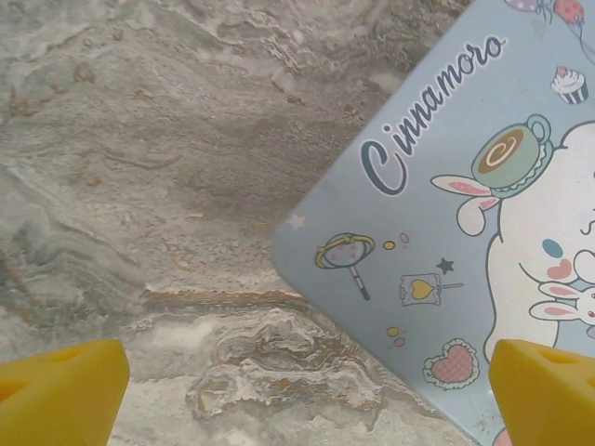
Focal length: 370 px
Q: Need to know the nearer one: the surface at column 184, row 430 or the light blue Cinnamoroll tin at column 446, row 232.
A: light blue Cinnamoroll tin at column 446, row 232
